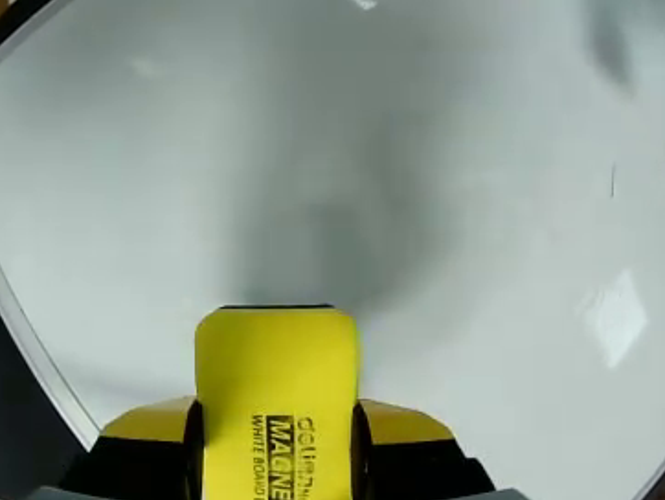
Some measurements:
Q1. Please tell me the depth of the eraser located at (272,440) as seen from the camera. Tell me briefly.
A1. Roughly 4.2 inches from the viewpoint.

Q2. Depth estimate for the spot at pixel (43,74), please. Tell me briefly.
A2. About 6.5 inches from the camera.

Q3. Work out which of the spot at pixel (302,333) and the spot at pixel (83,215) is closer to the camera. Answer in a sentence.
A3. The spot at pixel (302,333) sits closer.

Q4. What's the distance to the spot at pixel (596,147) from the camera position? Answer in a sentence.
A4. The camera is 7.9 inches from the spot at pixel (596,147).

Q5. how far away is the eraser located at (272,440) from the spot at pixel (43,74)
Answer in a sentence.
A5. The distance is about 9.1 inches.

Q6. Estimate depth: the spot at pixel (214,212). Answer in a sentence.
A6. The camera is 6.9 inches from the spot at pixel (214,212).

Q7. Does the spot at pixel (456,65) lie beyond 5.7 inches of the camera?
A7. yes

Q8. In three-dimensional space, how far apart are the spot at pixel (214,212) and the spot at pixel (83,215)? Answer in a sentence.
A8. My estimate is 2.8 inches.

